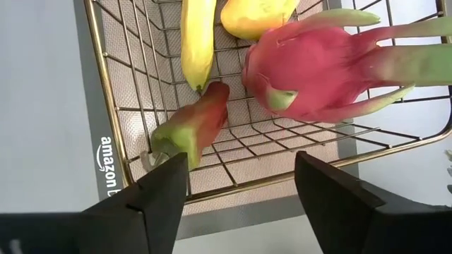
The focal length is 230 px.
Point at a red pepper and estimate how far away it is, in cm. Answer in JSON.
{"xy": [192, 126], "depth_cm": 14.4}
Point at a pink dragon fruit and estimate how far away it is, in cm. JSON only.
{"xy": [319, 65], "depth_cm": 15.5}
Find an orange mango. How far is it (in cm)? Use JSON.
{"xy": [256, 16], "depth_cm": 21.4}
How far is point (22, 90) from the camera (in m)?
0.219
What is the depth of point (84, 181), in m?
0.228
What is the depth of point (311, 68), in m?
0.158
